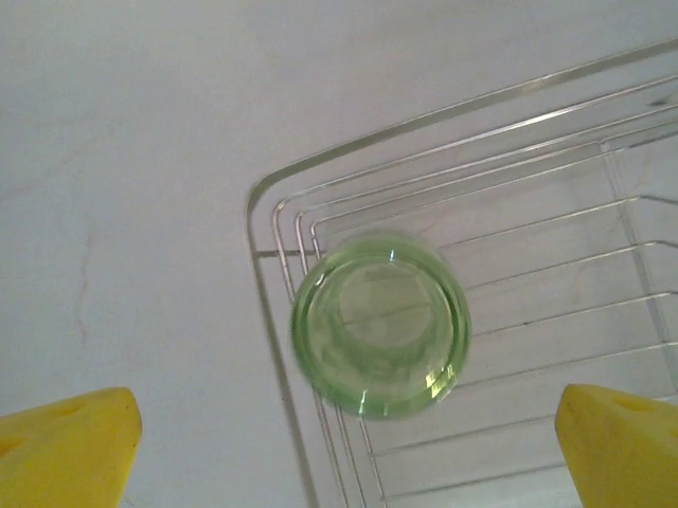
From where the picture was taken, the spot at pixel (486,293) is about 28.9 centimetres away.
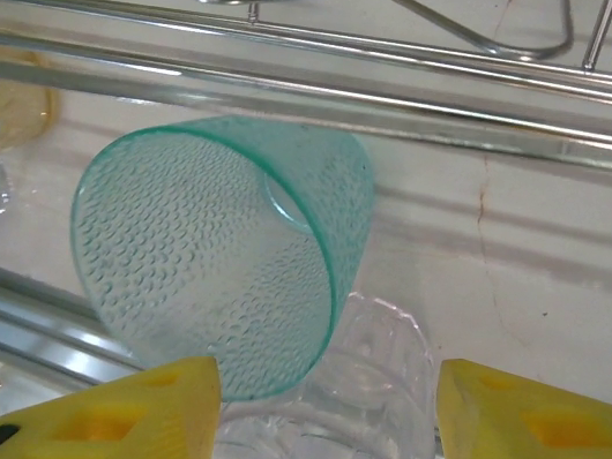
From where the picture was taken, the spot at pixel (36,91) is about 22.3 centimetres away.
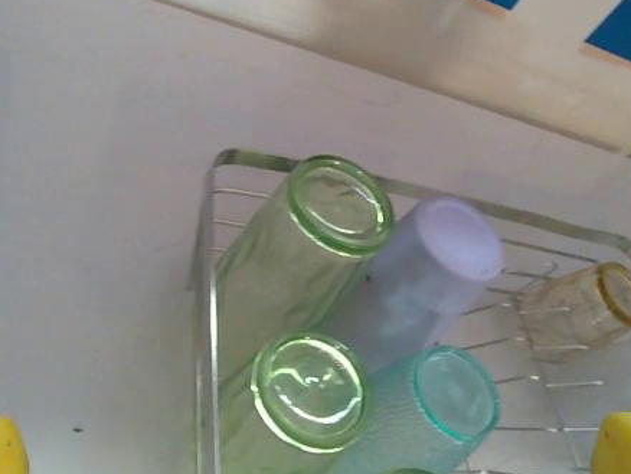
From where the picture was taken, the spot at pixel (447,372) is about 30.8 centimetres away.
